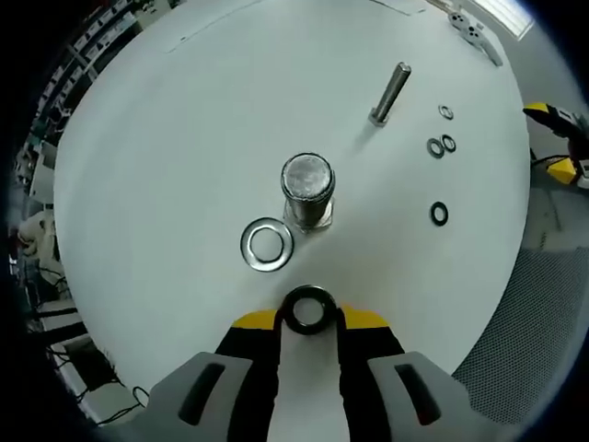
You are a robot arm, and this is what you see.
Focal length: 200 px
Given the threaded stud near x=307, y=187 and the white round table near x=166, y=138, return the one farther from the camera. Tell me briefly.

Looks like the white round table.

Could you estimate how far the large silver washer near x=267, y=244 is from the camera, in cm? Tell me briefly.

13.0 cm from the camera.

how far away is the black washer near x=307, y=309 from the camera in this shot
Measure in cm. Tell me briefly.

About 12.6 cm.

